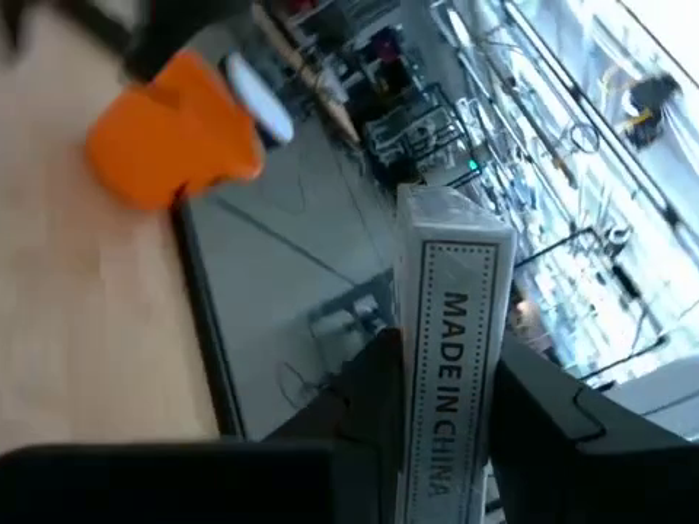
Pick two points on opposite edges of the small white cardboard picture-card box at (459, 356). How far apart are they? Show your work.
Real size ≈ 1.7 cm
Edges: (402, 354), (498, 358)
Apparent size = sqrt((498 - 402)^2 + (358 - 354)^2) = 96 px
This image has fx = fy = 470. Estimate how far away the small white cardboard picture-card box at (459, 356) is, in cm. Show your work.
Distance from the camera = focal length * real size / apparent size = 470 * 1.7 / 96 = 8.3 cm
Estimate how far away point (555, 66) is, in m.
4.674
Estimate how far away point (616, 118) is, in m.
4.401
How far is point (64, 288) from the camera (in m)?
0.393
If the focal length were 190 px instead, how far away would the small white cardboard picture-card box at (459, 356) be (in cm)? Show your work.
Distance from the camera = focal length * real size / apparent size = 190 * 1.7 / 96 = 3.4 cm
